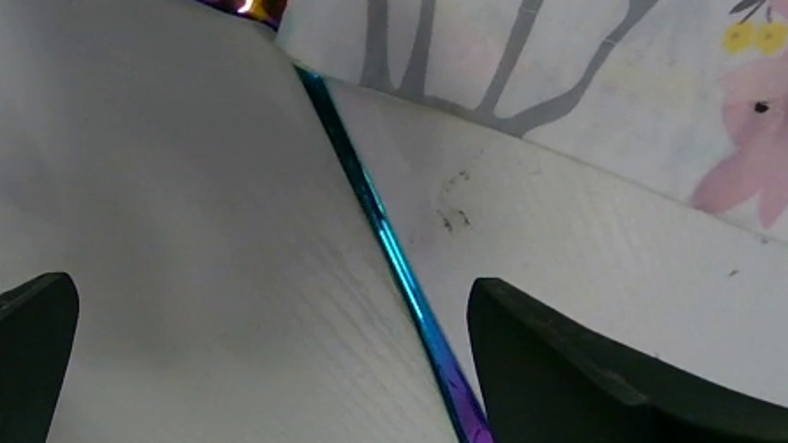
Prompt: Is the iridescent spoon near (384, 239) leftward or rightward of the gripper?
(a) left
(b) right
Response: (b)

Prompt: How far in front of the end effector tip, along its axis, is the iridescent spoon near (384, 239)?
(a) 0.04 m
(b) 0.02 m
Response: (b)

